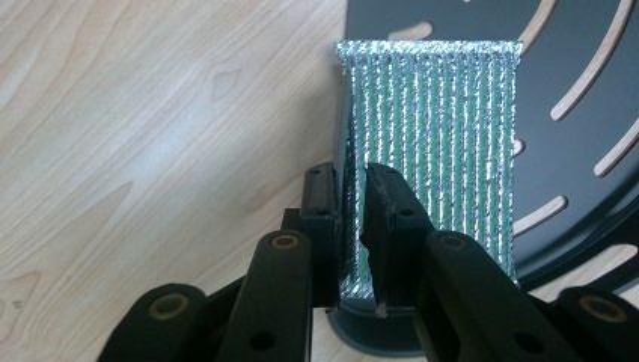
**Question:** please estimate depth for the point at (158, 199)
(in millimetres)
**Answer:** ~178 millimetres.

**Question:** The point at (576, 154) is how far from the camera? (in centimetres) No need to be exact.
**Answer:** ~18 centimetres.

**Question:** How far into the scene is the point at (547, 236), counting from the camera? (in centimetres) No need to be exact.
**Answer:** ~18 centimetres.

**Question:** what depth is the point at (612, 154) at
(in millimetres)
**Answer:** ~180 millimetres.

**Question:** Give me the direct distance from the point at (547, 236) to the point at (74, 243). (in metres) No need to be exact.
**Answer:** ~0.26 metres.

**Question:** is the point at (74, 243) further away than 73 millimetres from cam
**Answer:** Yes.

